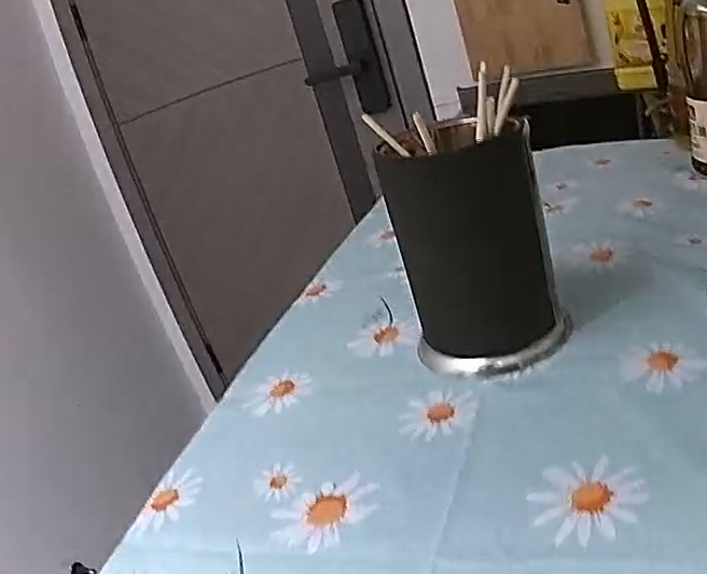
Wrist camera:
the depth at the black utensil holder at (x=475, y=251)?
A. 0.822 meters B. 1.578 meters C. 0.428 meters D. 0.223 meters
C.
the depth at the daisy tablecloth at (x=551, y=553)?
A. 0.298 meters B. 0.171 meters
A.
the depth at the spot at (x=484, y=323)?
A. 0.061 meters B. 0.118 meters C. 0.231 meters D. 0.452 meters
D.
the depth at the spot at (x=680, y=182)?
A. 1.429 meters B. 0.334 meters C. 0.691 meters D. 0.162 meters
C.
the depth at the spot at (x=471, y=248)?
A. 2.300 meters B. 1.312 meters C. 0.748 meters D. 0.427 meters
D.
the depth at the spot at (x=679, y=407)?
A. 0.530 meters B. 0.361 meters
B.
